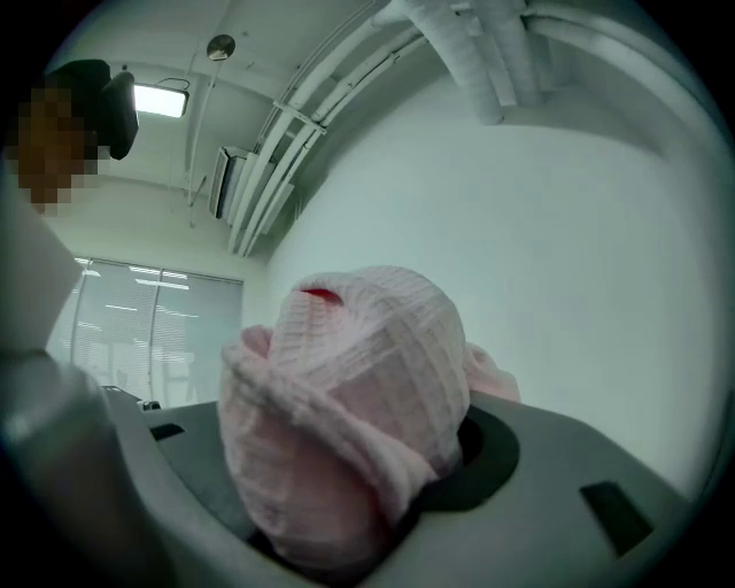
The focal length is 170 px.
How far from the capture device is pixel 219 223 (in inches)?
76.35

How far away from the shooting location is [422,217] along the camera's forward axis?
2.105ft

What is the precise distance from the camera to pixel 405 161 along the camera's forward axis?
0.724 m

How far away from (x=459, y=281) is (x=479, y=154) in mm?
500

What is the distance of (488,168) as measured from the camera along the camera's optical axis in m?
0.461

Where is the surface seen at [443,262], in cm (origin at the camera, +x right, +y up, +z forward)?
(25.9, 10.3, 56.6)

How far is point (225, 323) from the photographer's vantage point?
1.735m

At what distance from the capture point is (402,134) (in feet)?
2.482

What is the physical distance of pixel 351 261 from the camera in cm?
90.7

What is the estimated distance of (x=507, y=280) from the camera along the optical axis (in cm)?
42.2

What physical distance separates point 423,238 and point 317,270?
76.9 centimetres

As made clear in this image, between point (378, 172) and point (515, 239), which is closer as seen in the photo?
point (515, 239)

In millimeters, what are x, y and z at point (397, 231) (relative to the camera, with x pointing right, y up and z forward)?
(126, 263, 717)

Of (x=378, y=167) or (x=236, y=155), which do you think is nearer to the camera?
(x=378, y=167)

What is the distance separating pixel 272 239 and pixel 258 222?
2.168ft

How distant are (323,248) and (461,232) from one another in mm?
880

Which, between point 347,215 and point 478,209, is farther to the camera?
point 347,215
